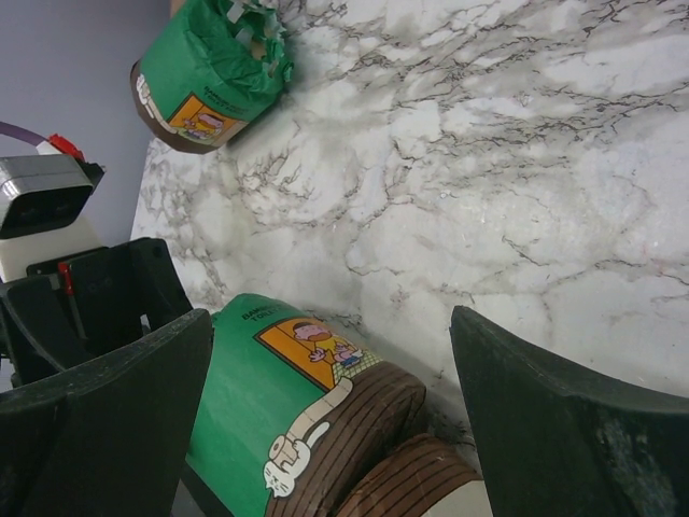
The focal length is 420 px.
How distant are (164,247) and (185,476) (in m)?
0.32

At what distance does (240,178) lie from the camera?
1.488 feet

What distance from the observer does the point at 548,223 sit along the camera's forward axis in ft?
0.72

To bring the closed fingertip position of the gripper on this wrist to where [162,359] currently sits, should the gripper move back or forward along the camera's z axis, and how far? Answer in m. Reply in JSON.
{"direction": "back", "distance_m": 0.042}

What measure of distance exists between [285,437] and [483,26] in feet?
0.86

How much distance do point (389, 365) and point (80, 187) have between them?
0.641 feet

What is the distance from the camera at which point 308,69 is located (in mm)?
385

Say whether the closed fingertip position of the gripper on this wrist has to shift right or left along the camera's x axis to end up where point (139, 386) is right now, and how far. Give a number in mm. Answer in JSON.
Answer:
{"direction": "left", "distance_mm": 41}

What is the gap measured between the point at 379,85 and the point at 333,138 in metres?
0.06

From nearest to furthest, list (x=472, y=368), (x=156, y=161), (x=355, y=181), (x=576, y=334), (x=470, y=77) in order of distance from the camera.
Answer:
(x=472, y=368) → (x=576, y=334) → (x=470, y=77) → (x=355, y=181) → (x=156, y=161)

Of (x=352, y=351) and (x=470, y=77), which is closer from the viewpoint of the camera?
(x=352, y=351)

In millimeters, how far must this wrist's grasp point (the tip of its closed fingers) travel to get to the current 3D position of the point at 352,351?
92

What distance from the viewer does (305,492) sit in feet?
0.60

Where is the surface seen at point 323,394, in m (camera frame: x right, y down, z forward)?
(-0.012, 0.065, 0.205)

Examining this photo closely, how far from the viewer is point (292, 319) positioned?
256 millimetres

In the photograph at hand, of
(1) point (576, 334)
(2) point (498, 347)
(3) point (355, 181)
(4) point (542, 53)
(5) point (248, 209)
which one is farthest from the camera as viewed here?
(5) point (248, 209)

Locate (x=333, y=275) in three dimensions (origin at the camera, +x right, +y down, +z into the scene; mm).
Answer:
(-11, 11, 334)

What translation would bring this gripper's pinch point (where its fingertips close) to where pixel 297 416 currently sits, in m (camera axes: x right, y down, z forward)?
(-0.017, 0.054, 0.050)

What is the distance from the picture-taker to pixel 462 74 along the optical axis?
0.27 m

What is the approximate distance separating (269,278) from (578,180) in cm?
27.0

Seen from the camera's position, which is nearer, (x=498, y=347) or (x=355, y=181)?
(x=498, y=347)

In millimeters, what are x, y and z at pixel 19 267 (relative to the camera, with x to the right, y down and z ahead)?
(-182, 4, 232)

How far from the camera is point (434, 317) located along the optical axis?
0.866 feet

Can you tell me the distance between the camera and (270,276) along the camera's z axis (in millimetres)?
394

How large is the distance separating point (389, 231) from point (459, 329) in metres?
0.17

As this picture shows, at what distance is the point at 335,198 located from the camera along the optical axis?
34.1cm

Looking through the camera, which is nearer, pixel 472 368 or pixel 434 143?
pixel 472 368
